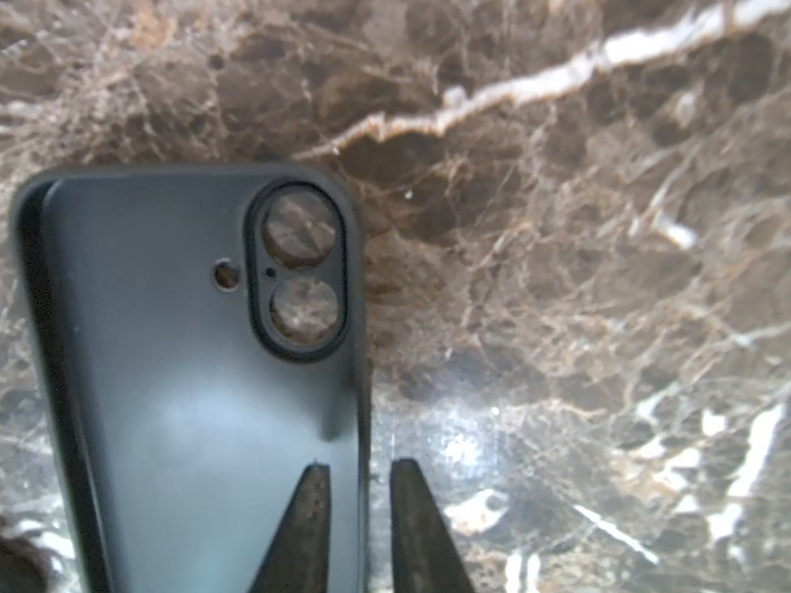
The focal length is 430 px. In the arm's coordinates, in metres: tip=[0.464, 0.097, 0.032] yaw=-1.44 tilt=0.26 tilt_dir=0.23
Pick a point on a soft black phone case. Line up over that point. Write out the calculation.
Soft black phone case: at (196, 412)
Where the gripper would land: (359, 442)
Error right in the image ≈ -0.041 m
Error up in the image ≈ 0.006 m
Image right, in the arm's axes = (cos(yaw), sin(yaw)) = (cos(-1.44), sin(-1.44)) = (0.130, -0.991)
Image up, in the arm's axes = (-sin(yaw), cos(yaw)) = (0.991, 0.130)
Move = error right · image right + error up · image up = -0.041 · (0.130, -0.991) + 0.006 · (0.991, 0.130) = (0.001, 0.041) m
New position = tip + move = (0.464, 0.097) + (0.001, 0.041) = (0.465, 0.138) m
Distance to move = √(0.001² + 0.041²) = 0.041 m
Lined up before moving (within 0.02 m)? 0.041 ≥ 0.02, so no
